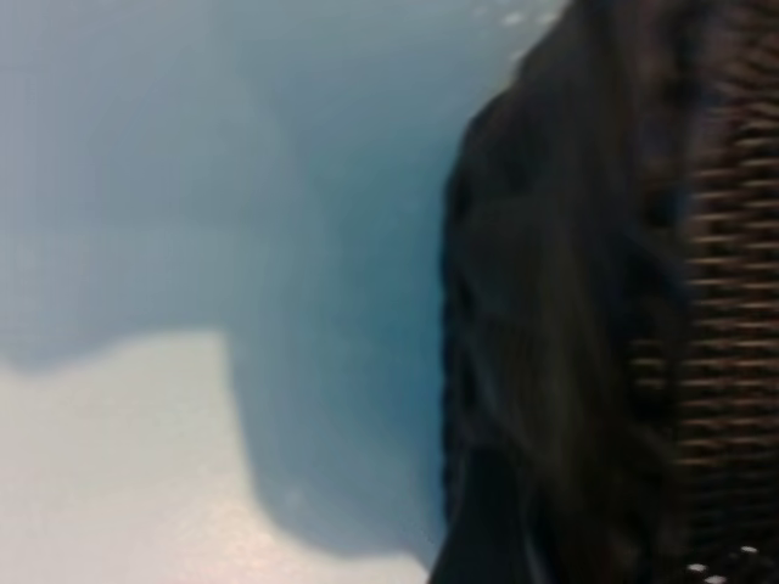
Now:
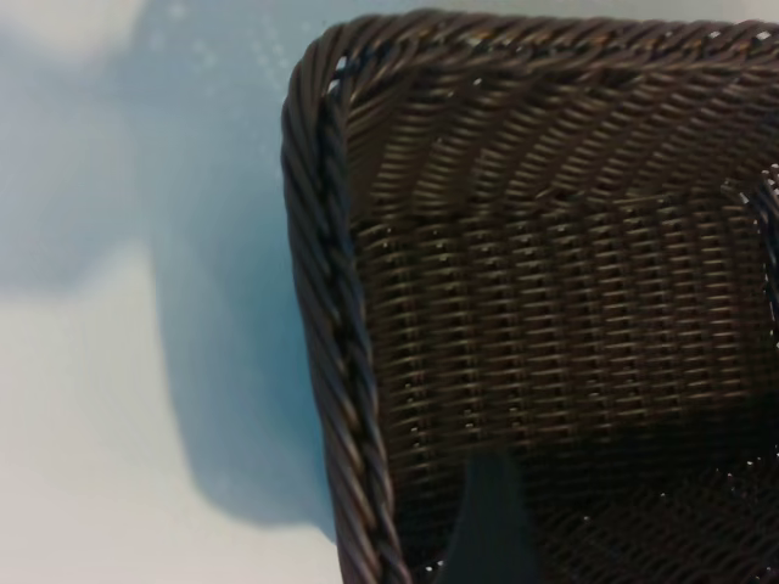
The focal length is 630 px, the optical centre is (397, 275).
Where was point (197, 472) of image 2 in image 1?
[267, 500]
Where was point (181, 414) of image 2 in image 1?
[250, 414]
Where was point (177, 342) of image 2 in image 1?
[252, 303]
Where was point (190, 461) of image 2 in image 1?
[257, 484]
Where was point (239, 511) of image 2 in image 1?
[322, 555]
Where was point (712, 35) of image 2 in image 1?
out of view
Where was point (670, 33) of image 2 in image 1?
out of view
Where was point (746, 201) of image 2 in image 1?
out of view
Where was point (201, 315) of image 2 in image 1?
[295, 262]
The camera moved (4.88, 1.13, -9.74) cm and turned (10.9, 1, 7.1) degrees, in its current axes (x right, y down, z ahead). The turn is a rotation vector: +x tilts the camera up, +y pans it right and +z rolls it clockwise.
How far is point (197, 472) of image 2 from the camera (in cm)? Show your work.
In image 1: (267, 500)
Lens distortion: small
Corrected for the turn = (267, 500) rotated by (-10.9, -1, -7.1) degrees = (282, 665)
Shift in y = 665 - 472 = 193 px
Pixels from centre = 665 - 275 = 390 px
Depth = (focal length * move down - pixels from centre * move ahead) / shift = (630 * 1.13 - 390 * (-9.74)) / 193 = (711.9 - (-3798.6)) / 193 = 4510.5 / 193 = 23.4 cm
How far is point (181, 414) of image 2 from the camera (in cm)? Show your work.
In image 1: (250, 414)
Lens distortion: small
Corrected for the turn = (250, 414) rotated by (-10.9, -1, -7.1) degrees = (256, 567)
Shift in y = 567 - 414 = 153 px
Pixels from centre = 567 - 275 = 292 px
Depth = (focal length * move down - pixels from centre * move ahead) / shift = (630 * 1.13 - 292 * (-9.74)) / 153 = (711.9 - (-2844.08)) / 153 = 3555.98 / 153 = 23.2 cm
